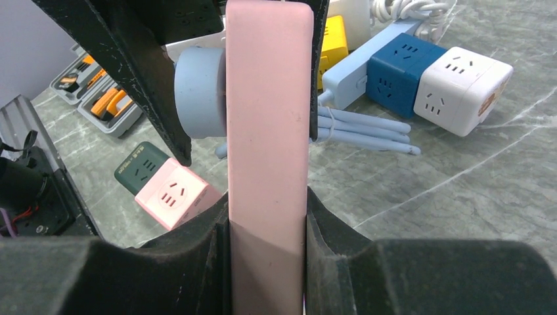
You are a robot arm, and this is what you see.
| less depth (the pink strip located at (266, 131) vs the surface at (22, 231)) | The pink strip located at (266, 131). |
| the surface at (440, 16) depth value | 12.6 inches. |
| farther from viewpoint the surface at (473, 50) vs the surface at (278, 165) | The surface at (473, 50). |
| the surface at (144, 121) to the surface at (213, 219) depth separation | 14.0 inches. |
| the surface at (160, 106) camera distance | 5.6 inches. |
